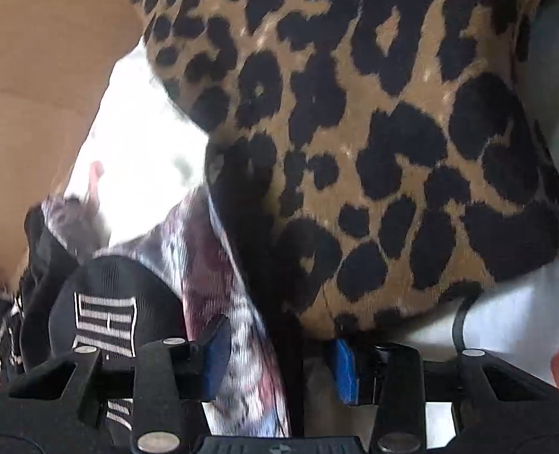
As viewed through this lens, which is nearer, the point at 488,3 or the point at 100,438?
the point at 100,438

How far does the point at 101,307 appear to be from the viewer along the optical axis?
254 millimetres

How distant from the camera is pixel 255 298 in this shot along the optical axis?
151 mm

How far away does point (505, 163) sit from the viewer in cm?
8.6

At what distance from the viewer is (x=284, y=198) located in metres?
0.15

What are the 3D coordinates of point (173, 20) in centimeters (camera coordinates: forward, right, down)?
(15.0, -4.4, -8.5)

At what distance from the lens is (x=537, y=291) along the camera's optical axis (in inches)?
4.00

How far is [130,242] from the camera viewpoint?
0.25 metres

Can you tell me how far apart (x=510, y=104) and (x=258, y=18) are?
0.09 meters

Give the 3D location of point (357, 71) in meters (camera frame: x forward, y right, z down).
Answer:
(0.111, 0.023, -0.045)

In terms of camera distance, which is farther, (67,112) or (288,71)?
(67,112)

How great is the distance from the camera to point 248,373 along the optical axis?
152mm

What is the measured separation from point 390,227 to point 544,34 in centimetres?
8.4

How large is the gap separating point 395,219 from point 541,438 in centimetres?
7.6

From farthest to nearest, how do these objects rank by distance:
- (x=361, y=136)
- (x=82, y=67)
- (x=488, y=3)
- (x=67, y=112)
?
(x=67, y=112), (x=82, y=67), (x=361, y=136), (x=488, y=3)

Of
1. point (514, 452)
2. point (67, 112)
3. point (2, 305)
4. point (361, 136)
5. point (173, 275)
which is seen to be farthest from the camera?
point (2, 305)

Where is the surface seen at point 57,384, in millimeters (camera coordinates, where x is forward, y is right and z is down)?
(73, -48, 34)

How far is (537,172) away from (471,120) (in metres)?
0.02

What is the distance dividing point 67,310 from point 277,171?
235mm

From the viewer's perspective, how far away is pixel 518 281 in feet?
0.35

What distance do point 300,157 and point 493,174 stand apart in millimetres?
68

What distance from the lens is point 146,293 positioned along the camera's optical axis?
22.3 centimetres
